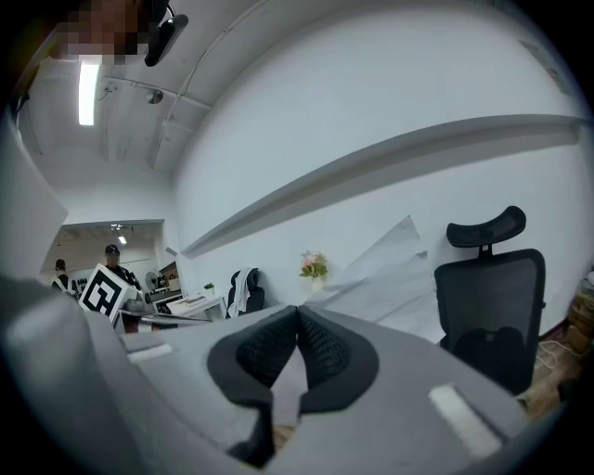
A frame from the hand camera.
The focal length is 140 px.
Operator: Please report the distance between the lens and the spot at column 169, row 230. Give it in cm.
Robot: 217.8 centimeters
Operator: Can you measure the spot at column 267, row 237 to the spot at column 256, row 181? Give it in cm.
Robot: 43.2 centimeters
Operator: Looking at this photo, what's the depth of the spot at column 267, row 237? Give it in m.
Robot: 1.100 meters
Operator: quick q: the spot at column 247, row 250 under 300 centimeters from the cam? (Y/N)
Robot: Y
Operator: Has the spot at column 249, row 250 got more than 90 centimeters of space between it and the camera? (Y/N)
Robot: Y
